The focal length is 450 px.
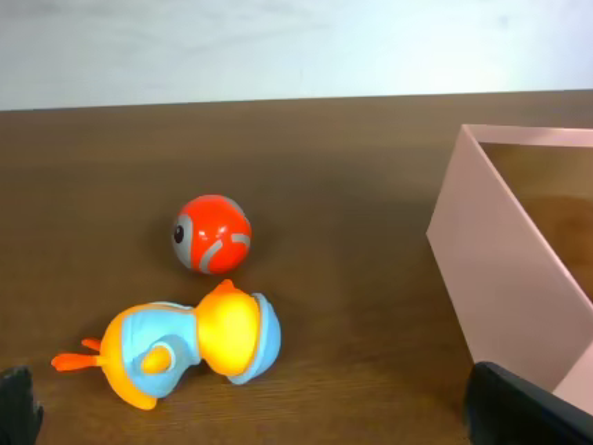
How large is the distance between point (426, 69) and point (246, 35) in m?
0.255

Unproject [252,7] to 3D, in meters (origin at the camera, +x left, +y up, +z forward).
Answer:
(0.056, 0.265, 0.554)

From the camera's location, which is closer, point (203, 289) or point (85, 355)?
point (85, 355)

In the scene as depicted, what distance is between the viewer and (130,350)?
225mm

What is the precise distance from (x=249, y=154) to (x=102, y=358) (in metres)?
0.306

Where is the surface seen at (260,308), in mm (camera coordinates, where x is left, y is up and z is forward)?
(21, -50, 260)

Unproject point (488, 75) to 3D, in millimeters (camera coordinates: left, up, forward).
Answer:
(-271, 209, 665)

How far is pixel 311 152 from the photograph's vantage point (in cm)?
50.3

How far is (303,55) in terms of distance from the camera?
599 mm

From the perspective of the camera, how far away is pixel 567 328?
20.5cm

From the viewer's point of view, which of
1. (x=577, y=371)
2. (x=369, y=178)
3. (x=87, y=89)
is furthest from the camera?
(x=87, y=89)

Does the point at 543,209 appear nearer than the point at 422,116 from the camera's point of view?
Yes

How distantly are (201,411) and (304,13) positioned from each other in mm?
493

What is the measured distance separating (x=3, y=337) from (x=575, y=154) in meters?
0.416

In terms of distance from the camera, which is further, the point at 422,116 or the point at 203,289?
the point at 422,116

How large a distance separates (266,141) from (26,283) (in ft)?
0.970

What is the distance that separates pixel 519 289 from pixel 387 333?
92mm

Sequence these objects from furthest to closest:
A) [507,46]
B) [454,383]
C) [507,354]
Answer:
[507,46]
[454,383]
[507,354]

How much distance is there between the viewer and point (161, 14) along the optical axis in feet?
1.763

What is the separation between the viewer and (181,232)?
310 millimetres

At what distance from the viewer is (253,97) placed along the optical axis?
617 millimetres

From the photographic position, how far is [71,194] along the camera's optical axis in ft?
1.360

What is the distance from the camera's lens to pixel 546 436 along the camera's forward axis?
7.3 centimetres
